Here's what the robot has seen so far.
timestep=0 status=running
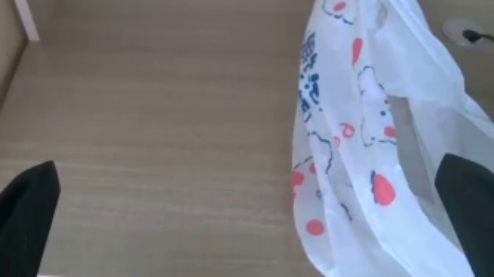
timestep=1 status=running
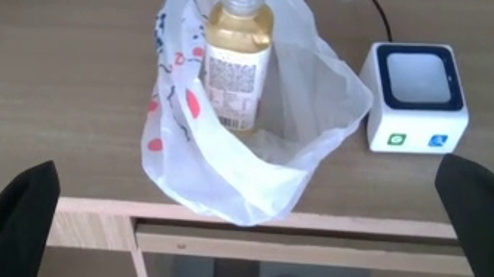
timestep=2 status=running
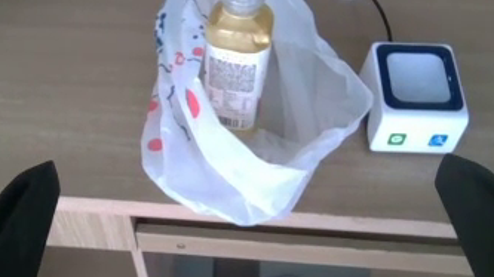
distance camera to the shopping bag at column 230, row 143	16 inches
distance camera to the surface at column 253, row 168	16 inches
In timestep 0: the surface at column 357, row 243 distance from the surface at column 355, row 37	7 inches
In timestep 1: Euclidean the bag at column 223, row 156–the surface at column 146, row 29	11 inches
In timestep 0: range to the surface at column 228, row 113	22 inches
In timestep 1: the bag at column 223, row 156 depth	16 inches
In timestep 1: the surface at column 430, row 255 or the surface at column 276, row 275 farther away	the surface at column 276, row 275
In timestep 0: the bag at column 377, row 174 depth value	15 inches
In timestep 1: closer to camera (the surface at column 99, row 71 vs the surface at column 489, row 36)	the surface at column 99, row 71
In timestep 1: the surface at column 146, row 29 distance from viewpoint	25 inches
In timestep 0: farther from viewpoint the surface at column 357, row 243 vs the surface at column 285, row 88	the surface at column 285, row 88
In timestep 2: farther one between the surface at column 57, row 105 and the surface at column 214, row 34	the surface at column 57, row 105
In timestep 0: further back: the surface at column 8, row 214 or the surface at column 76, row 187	the surface at column 76, row 187
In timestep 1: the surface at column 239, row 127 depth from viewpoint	21 inches
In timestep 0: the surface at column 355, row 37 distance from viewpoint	18 inches
